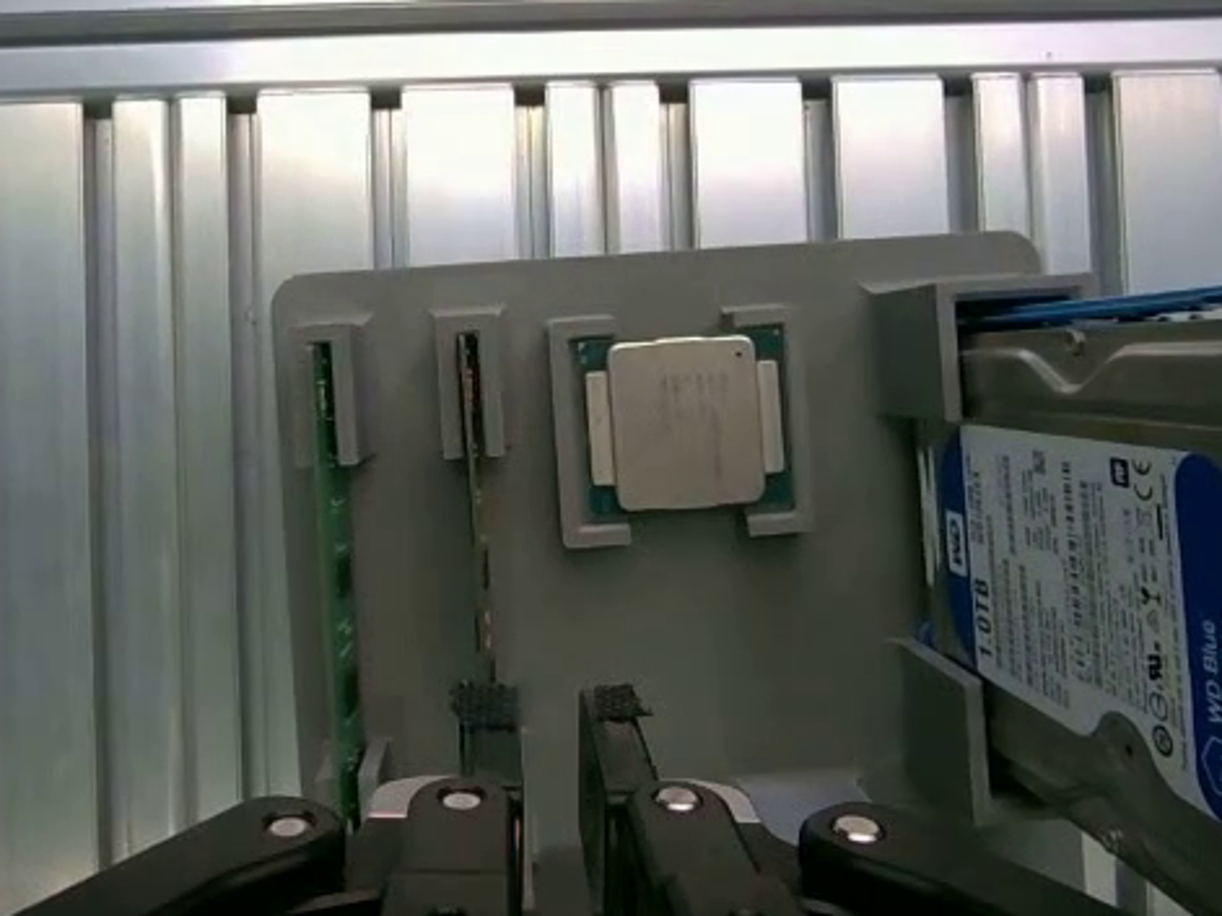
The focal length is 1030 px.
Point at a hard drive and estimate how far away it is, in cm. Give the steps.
Position in the image: (1132, 483)
Opposite edges: (1128, 323), (1128, 862)
Apparent size = 862 − 323 = 539 px
True size ≈ 10.0 cm
Distance = focal length × true size ÷ apparent size = 1030 × 10.0 ÷ 539 = 19.1 cm
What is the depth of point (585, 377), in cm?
26.2
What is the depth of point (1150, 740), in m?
0.18
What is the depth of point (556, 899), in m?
0.26
